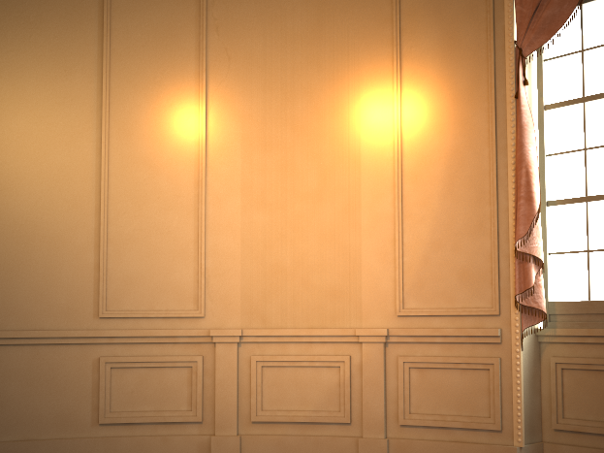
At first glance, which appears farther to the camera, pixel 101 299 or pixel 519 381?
pixel 101 299

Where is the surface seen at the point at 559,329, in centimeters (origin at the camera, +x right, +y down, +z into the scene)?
(160, 64, 525)

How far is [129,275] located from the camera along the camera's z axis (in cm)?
593

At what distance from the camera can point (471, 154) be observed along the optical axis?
5.50 m

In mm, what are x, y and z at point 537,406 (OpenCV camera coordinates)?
(1484, 1136, 5330)

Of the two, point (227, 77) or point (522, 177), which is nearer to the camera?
point (522, 177)

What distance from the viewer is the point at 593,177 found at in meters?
5.20

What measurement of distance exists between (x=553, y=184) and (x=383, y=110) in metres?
1.24

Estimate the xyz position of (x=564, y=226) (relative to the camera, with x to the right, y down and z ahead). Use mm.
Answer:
(1647, 0, 5329)

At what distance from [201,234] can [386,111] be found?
59.9 inches

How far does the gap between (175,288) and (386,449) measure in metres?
1.79

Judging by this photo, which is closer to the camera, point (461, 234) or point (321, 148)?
point (461, 234)

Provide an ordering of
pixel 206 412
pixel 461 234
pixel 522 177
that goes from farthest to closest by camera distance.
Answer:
pixel 206 412 > pixel 461 234 > pixel 522 177

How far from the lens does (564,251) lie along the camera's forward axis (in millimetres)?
5309

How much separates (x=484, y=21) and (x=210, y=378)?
298 centimetres

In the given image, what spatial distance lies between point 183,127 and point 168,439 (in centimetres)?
215

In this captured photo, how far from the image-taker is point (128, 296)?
5.91 metres

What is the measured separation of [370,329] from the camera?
5.61 metres

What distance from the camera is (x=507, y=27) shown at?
544cm

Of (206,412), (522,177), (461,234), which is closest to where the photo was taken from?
(522,177)

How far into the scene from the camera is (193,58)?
6119 millimetres

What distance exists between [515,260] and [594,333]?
638 mm

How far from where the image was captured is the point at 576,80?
17.5ft
